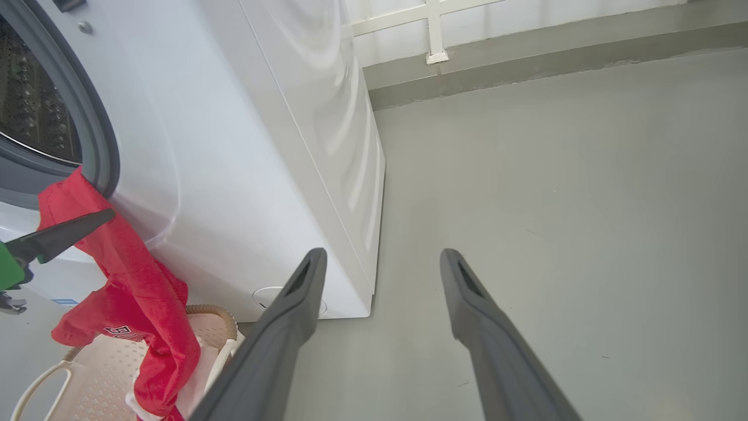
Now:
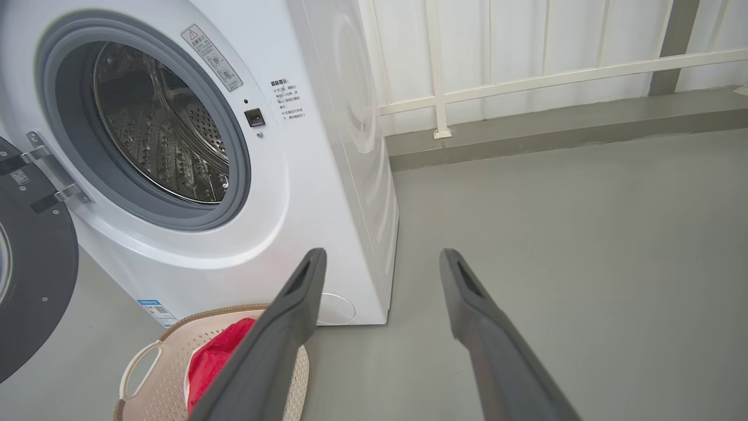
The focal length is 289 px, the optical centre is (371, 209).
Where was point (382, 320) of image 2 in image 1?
[364, 312]
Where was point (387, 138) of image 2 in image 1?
[367, 68]
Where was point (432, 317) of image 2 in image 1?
[430, 303]
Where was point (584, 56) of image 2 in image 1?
out of view
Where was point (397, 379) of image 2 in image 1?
[385, 394]
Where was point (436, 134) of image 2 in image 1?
[429, 58]
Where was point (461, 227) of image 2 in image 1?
[464, 177]
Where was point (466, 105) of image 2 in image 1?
[464, 19]
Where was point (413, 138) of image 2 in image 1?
[400, 65]
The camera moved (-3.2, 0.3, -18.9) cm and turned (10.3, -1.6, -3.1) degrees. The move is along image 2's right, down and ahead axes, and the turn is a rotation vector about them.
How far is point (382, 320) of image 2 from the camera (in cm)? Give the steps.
Same point in image 1: (364, 312)
Lens distortion: small
Without the rotation = (364, 312) rotated by (-10.3, 1.6, 3.1) degrees = (364, 375)
Parallax in y = 375 - 320 = 55 px
Pixels from centre = 375 - 209 = 166 px
Depth = (focal length · move down - pixels from centre · move ahead) / parallax = (289 · 0.3 - 166 · (-18.9)) / 55 = (86.7 - (-3137.4)) / 55 = 3224.1 / 55 = 58.6 cm
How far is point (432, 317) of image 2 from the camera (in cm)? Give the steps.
Same point in image 1: (430, 303)
Lens distortion: small
Without the rotation = (430, 303) rotated by (-10.3, 1.6, 3.1) degrees = (437, 369)
Parallax in y = 369 - 317 = 52 px
Pixels from centre = 369 - 209 = 160 px
Depth = (focal length · move down - pixels from centre · move ahead) / parallax = (289 · 0.3 - 160 · (-18.9)) / 52 = (86.7 - (-3024)) / 52 = 3110.7 / 52 = 59.8 cm
